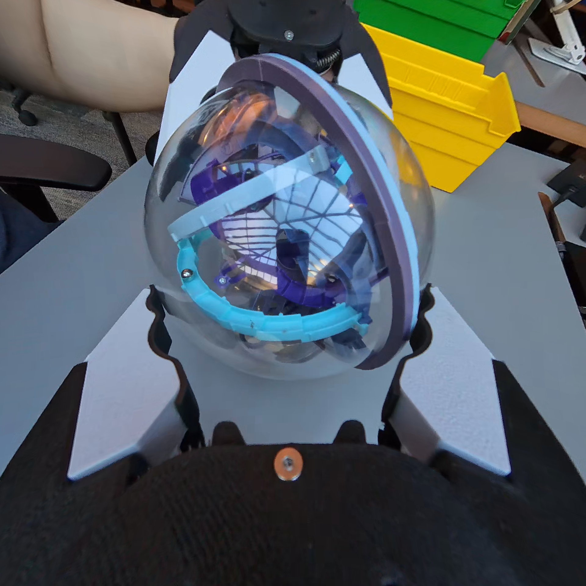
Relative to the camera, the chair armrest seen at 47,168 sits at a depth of 38.4 centimeters.
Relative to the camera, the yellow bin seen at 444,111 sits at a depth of 30.1 centimeters.
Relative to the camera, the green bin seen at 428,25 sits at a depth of 48.8 centimeters.
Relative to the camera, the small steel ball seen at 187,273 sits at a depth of 10.3 centimeters.
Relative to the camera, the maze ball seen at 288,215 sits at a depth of 8.9 centimeters.
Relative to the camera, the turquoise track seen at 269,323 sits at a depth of 9.9 centimeters.
